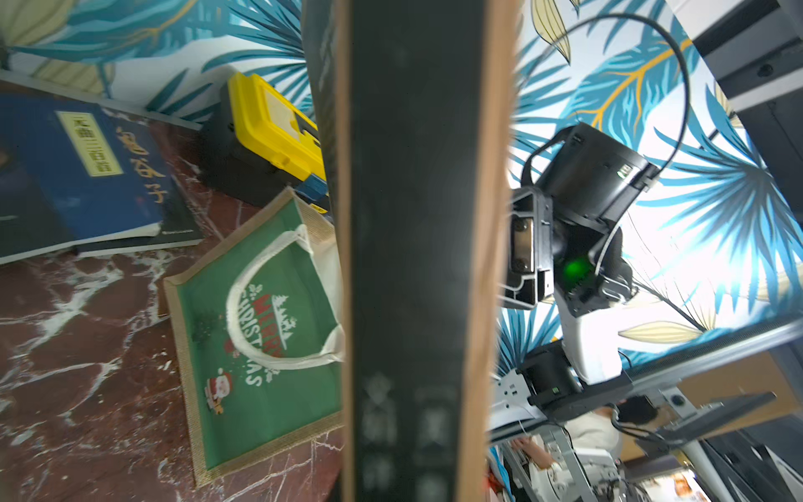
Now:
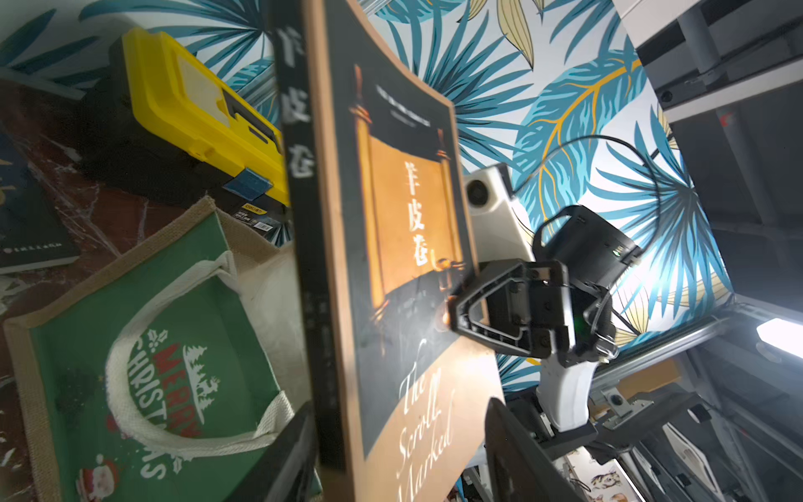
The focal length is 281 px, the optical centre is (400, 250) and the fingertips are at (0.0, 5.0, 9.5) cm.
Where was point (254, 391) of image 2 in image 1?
[320, 325]
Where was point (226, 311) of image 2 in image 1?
[302, 271]
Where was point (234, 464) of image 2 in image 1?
[306, 377]
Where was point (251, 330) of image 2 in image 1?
[319, 282]
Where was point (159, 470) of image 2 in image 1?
[257, 380]
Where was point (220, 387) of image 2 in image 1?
[297, 324]
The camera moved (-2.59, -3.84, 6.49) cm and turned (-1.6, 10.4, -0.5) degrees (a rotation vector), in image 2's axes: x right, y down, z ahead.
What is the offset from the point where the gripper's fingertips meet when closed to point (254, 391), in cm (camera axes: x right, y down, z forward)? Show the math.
Same point in image 1: (320, 325)
Lens distortion: small
Corrected for the turn = (320, 325) rotated by (1.6, -10.4, 0.5) degrees = (261, 321)
Disparity in y = 321 - 391 = -70 px
Pixels from centre = 321 - 250 = 71 px
Depth = (focal length × move down - pixels from centre × move ahead) / disparity = (281 × (-3.84) - 71 × 6.49) / (-70) = (-1079.04 - 460.79) / (-70) = -1539.83 / (-70) = 22.0 cm
Right of the camera ≈ -11.5 cm
Down from the camera ≈ 10.4 cm
Offset = (right, down, depth) - fingertips = (-11.5, 10.4, 22.0) - (0.0, 5.0, 9.5) = (-11.5, 5.4, 12.5) cm
Between the fingers? no
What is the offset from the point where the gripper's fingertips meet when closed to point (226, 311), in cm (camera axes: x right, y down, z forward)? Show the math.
Same point in image 1: (302, 271)
Lens distortion: small
Corrected for the turn = (302, 271) rotated by (1.6, -10.4, 0.5) degrees = (240, 263)
Disparity in y = 263 - 311 = -48 px
Pixels from centre = 263 - 250 = 13 px
Depth = (focal length × move down - pixels from centre × move ahead) / disparity = (281 × (-3.84) - 13 × 6.49) / (-48) = (-1079.04 - 84.37) / (-48) = -1163.41 / (-48) = 24.2 cm
Right of the camera ≈ -15.0 cm
Down from the camera ≈ 5.0 cm
Offset = (right, down, depth) - fingertips = (-15.0, 5.0, 24.2) - (0.0, 5.0, 9.5) = (-15.0, 0.0, 14.7) cm
Between the fingers? no
